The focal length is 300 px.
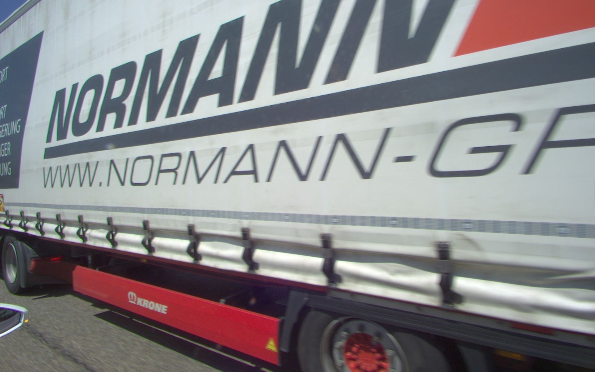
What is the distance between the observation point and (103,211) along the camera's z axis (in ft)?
9.85

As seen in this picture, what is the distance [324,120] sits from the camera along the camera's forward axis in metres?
1.68

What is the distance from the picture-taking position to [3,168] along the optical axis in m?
4.41

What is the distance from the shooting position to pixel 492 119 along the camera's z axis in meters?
1.12

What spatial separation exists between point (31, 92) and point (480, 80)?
4.87 meters

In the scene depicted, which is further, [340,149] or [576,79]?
[340,149]

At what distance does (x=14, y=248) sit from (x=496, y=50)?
625 cm

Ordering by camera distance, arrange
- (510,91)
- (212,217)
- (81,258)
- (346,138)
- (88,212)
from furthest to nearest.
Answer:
(81,258) → (88,212) → (212,217) → (346,138) → (510,91)

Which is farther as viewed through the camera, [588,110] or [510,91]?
[510,91]

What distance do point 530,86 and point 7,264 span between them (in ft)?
21.4

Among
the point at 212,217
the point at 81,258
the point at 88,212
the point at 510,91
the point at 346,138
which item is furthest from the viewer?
the point at 81,258

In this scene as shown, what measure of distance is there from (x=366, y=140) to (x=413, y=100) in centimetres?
27

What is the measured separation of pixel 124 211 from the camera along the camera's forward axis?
281 centimetres

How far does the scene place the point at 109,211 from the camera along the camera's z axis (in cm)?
297

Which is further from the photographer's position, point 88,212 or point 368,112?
point 88,212

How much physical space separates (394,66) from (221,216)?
1409 millimetres

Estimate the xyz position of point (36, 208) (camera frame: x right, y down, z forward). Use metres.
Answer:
(-3.37, 0.21, 3.92)

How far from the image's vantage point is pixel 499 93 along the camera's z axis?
1123 millimetres

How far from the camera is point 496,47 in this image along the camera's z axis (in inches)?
44.5

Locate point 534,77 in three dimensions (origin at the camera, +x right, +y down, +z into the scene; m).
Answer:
(0.83, -0.38, 1.07)

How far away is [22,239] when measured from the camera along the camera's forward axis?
4.33 m

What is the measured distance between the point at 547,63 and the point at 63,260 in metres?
5.30

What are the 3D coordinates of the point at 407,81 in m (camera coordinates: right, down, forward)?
(0.46, -0.45, 1.29)
